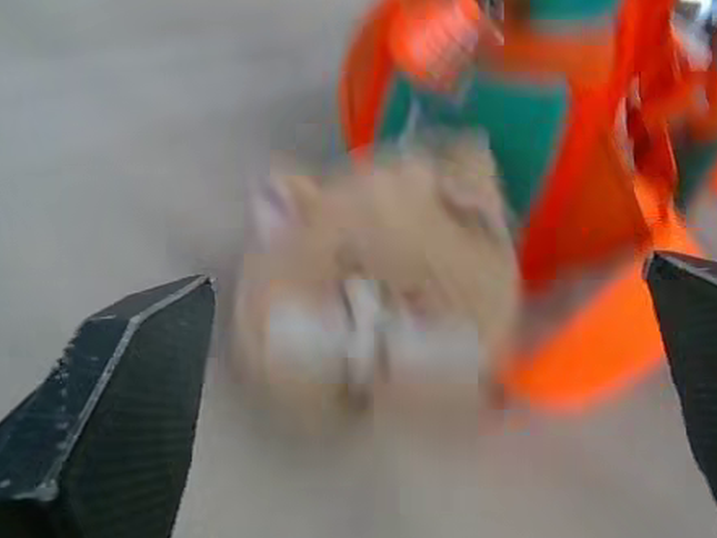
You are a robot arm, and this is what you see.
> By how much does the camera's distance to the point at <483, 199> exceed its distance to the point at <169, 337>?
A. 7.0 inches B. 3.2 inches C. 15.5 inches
B
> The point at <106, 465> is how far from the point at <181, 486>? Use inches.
0.9 inches
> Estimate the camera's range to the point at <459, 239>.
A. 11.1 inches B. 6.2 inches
B
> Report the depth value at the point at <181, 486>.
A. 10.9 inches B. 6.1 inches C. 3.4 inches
C
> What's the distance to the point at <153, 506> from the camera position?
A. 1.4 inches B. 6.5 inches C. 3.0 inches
C
